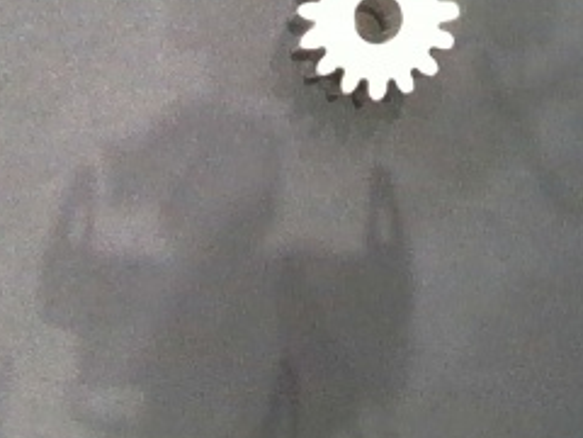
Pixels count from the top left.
Operator: Camera distance of the surface at (557,229)?
Robot: 11.7 inches.
Operator: Camera distance of the surface at (219,402)?
Robot: 11.4 inches.
Operator: Camera distance of the surface at (489,88)?
Robot: 11.3 inches.
Operator: Camera distance of the surface at (86,64)?
Robot: 10.6 inches.
Operator: Camera distance of the surface at (482,229)?
Robot: 11.6 inches.
Operator: Camera distance of the surface at (30,178)?
Robot: 10.7 inches.
Operator: From the camera, how far is the surface at (222,264)?
Robot: 11.2 inches.
